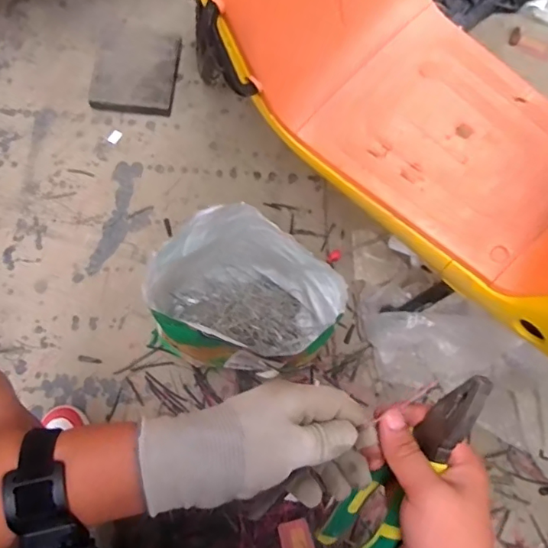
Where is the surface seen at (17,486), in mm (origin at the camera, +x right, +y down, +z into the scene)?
(-151, 126, 287)

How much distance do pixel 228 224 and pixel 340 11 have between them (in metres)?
0.31

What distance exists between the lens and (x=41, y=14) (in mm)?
1098

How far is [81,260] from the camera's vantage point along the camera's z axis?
35.87 inches

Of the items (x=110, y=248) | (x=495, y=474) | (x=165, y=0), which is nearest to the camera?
(x=495, y=474)

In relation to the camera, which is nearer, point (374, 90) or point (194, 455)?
point (194, 455)

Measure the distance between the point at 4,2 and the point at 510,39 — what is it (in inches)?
42.73

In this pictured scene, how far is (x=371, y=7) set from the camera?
706 millimetres

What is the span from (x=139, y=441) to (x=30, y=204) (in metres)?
0.77

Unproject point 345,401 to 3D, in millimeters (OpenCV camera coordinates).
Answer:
(49, 90, 359)

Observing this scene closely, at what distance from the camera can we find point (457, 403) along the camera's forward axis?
345 mm

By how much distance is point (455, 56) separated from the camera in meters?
0.75

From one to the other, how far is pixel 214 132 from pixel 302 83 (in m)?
0.35

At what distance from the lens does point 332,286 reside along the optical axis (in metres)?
0.70

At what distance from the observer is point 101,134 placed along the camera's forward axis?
1004mm

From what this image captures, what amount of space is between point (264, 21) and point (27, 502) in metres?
0.57

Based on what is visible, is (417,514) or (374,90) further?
(374,90)

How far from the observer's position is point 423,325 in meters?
0.86

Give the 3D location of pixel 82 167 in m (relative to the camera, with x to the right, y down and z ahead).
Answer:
(-0.372, -0.206, 0.981)

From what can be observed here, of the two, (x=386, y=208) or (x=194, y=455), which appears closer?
(x=194, y=455)

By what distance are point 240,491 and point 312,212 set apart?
2.348 feet

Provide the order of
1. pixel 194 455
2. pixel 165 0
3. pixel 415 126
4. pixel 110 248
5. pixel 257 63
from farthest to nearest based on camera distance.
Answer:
1. pixel 165 0
2. pixel 110 248
3. pixel 415 126
4. pixel 257 63
5. pixel 194 455

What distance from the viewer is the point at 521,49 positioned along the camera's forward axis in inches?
45.46
